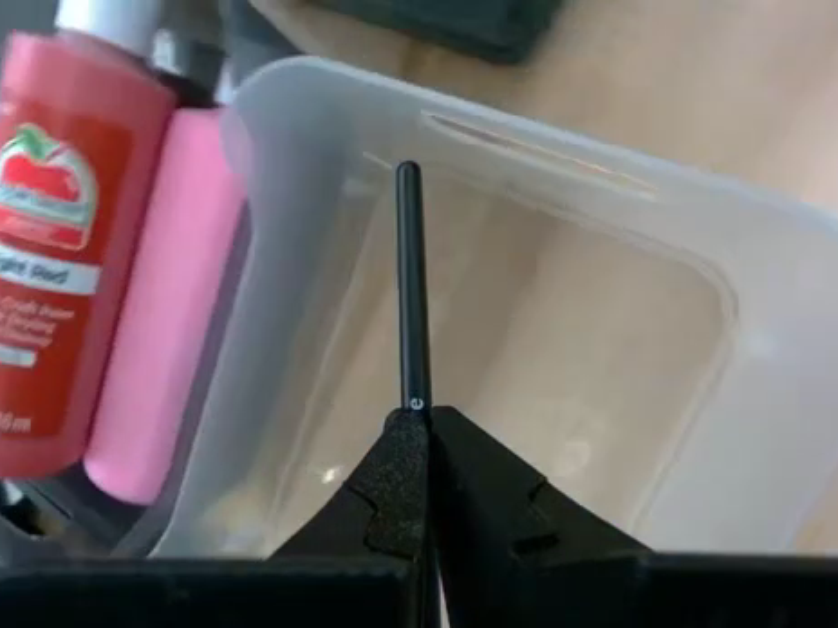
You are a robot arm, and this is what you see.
**After a top-bottom mirror of this image, would the pink paint bottle at (195,199) sit in the right or left half?**
left

**Would cropping away the left half of this picture keep the pink paint bottle at (195,199) in view?**
no

